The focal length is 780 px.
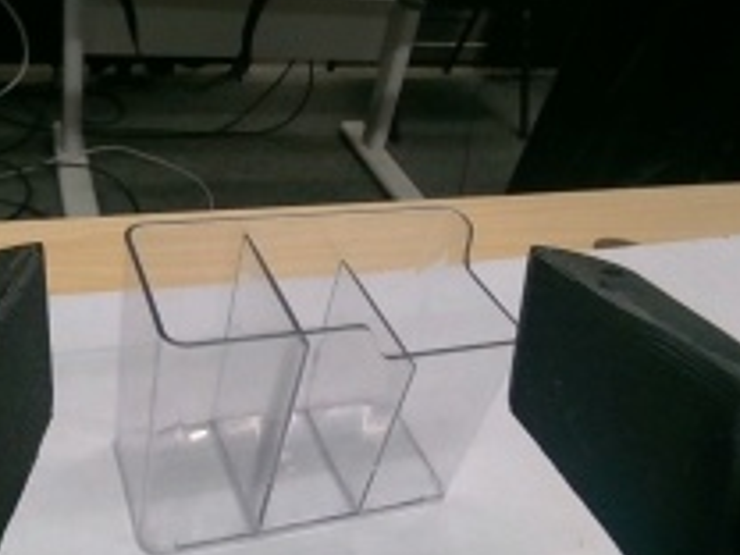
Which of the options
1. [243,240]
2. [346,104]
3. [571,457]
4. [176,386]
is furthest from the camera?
[346,104]

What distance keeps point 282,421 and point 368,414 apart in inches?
1.19

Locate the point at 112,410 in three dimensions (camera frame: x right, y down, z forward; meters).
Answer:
(-0.107, 0.056, 0.309)

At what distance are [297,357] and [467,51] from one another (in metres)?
2.356

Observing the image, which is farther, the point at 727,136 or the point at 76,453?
the point at 727,136

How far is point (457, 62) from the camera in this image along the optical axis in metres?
2.450

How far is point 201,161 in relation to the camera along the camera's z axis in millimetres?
1711

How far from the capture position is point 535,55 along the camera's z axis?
2507 millimetres

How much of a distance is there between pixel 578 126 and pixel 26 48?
121.4 cm

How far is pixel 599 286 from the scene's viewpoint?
10.1cm

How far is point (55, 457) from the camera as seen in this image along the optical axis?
0.282 meters

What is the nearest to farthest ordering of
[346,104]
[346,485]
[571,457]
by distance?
[571,457] → [346,485] → [346,104]

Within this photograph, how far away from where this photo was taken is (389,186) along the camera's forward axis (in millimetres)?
1768

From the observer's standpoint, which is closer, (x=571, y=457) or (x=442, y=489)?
(x=571, y=457)

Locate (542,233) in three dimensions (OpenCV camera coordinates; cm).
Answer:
(11.3, -3.0, 55.1)

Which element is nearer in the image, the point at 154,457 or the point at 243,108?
the point at 154,457

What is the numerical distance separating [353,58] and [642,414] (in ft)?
5.663

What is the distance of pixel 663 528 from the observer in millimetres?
88

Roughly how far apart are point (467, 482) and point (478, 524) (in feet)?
0.068

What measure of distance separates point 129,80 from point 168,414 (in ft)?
6.283

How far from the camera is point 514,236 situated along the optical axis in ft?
1.771

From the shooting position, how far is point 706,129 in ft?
4.448

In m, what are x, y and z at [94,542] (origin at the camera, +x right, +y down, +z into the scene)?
(-0.097, 0.094, 0.259)
